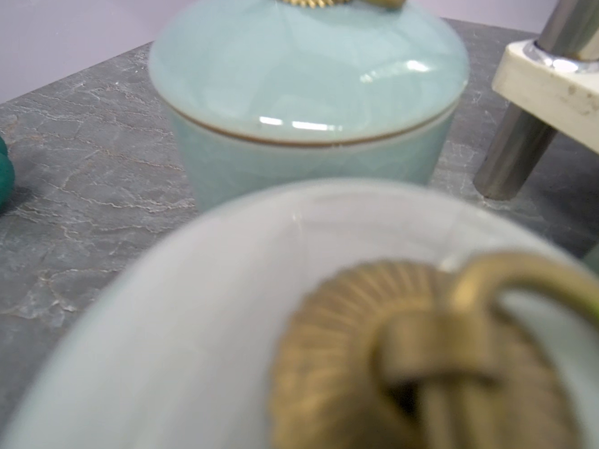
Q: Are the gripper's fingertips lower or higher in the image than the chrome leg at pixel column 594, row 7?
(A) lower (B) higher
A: A
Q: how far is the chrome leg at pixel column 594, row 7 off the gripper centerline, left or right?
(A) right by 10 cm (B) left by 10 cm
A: A
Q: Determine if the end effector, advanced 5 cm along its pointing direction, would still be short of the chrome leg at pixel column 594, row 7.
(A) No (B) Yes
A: B
